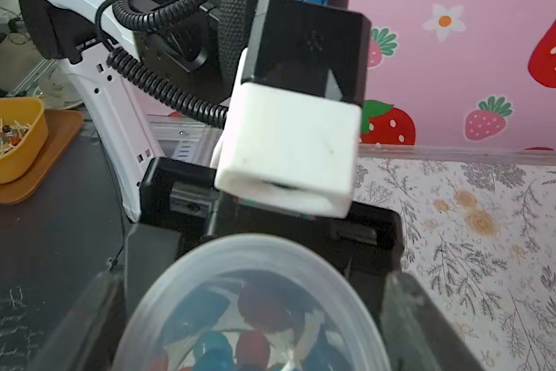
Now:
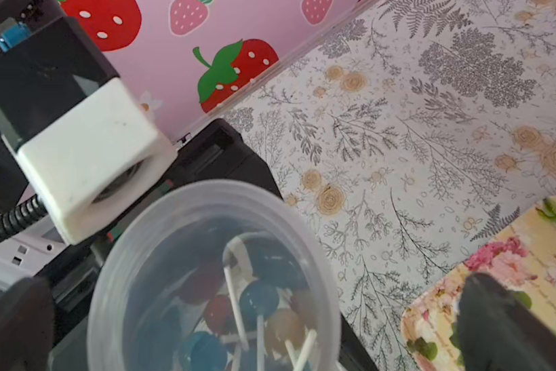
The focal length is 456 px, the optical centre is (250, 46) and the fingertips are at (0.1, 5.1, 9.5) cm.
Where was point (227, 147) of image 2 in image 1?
[384, 248]
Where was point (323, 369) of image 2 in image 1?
out of view
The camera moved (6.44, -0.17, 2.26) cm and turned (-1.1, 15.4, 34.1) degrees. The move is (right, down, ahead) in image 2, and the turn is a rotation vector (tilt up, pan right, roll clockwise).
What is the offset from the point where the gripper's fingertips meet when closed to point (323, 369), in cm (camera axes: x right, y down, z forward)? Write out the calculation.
In image 1: out of view, so can't triangulate
Depth by eye ~ 10.6 cm
Right of the camera ~ 1.7 cm
Down from the camera ~ 7.0 cm
From the fingertips = (right, down, depth) - fingertips = (1.7, 7.0, 10.6) - (0.1, 5.1, 9.5) = (1.6, 1.9, 1.1) cm
Is that point where the fingertips would close? no
